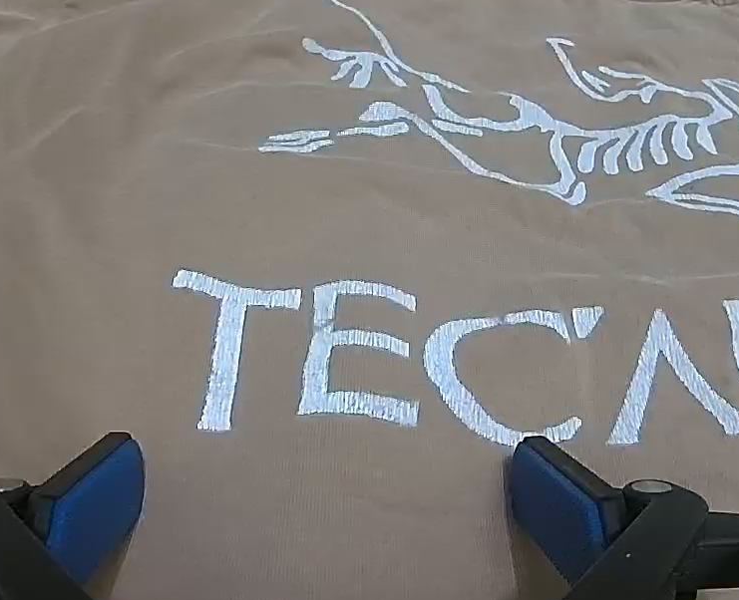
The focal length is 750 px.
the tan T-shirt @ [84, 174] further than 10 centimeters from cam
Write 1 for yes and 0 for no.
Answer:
1
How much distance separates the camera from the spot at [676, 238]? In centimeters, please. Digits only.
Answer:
23.5
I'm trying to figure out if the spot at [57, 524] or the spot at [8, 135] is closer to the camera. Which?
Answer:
spot at [57, 524]
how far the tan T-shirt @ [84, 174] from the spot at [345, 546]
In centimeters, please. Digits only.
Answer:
14.6
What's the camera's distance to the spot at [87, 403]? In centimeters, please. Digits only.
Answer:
16.5
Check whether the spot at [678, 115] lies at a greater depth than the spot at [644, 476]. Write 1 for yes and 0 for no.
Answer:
1
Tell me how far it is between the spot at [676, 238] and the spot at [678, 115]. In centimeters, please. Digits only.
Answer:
9.7
